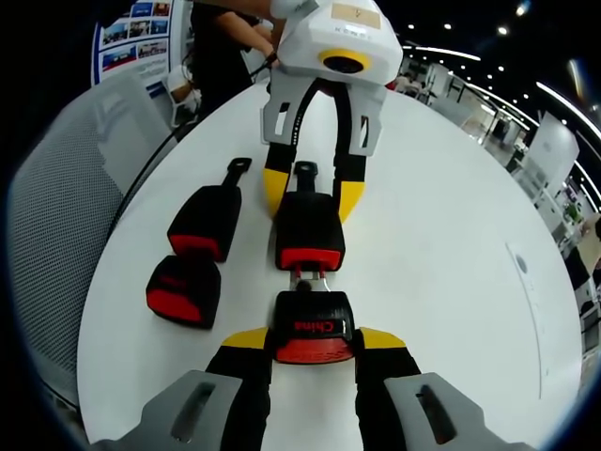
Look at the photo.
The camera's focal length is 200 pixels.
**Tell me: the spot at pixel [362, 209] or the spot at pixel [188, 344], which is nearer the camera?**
the spot at pixel [188, 344]

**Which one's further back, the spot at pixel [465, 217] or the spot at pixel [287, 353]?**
the spot at pixel [465, 217]

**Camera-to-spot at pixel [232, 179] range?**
21.4 cm

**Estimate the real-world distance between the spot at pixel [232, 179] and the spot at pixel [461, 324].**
29.3 cm

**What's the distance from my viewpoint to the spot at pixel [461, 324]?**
13.6 cm

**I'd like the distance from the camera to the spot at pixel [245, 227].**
18.1 cm

